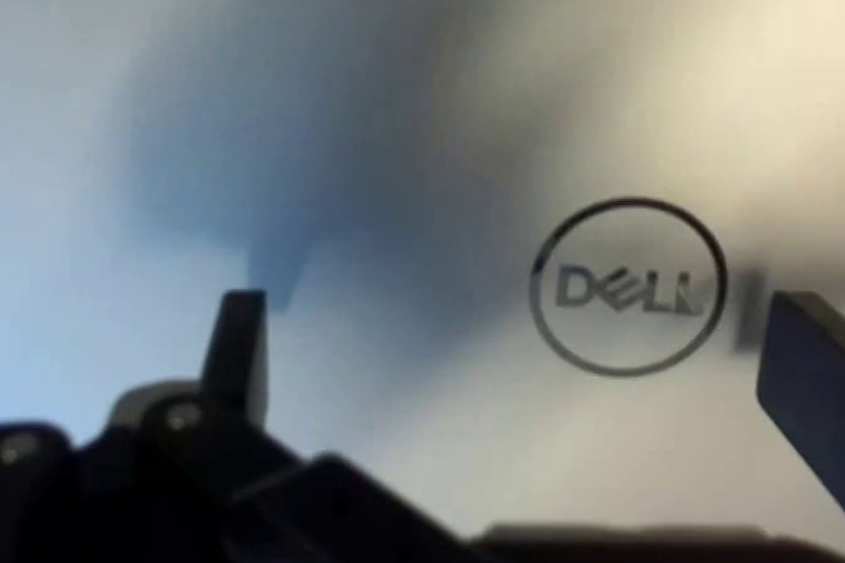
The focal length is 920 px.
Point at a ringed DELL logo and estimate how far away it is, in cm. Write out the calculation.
Position in the image: (630, 267)
Edges: (528, 287), (728, 287)
Size in the image = 728 - 528 = 200 px
Actual size ≈ 3.7 cm
Depth = focal length * actual size / size in the image = 920 * 3.7 / 200 = 17.0 cm
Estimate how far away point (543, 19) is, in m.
0.162
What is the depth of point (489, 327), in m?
0.174
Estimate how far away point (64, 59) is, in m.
0.168
